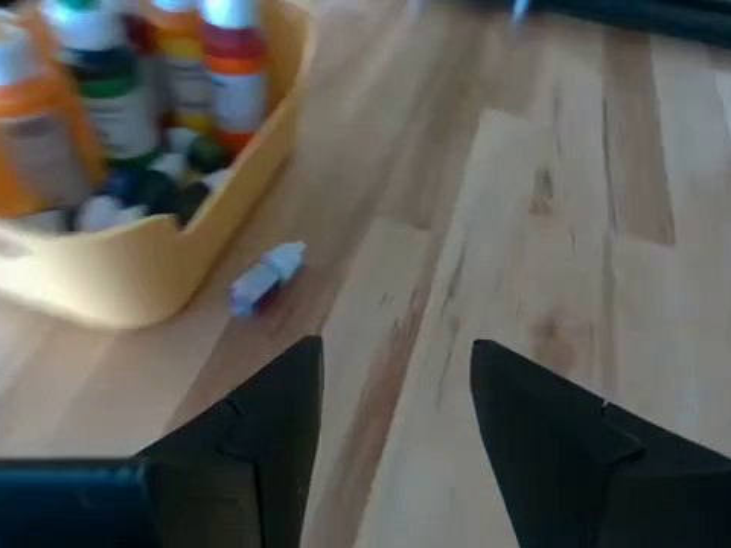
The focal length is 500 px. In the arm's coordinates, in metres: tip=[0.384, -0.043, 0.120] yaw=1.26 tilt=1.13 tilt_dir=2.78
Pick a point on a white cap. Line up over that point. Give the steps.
White cap: at (86, 29)
Spot straight below the gripper: (355, 532)
Offset right in the picture ≈ -0.138 m
Offset up in the picture ≈ 0.177 m
Picture right, in the arm's axes = (cos(yaw), sin(yaw)) = (cos(1.26), sin(1.26)) = (0.306, 0.952)
Picture up, in the arm's axes = (-sin(yaw), cos(yaw)) = (-0.952, 0.306)
Move = offset right · picture right + offset up · picture up = -0.138 · (0.306, 0.952) + 0.177 · (-0.952, 0.306) = (-0.211, -0.077) m
Target = tip + move = (0.384, -0.043) + (-0.211, -0.077) = (0.173, -0.120) m
Distance to move = √((-0.211)² + (-0.077)²) = 0.225 m
Lined up already (within 0.02 m)? 0.225 ≥ 0.02, so no
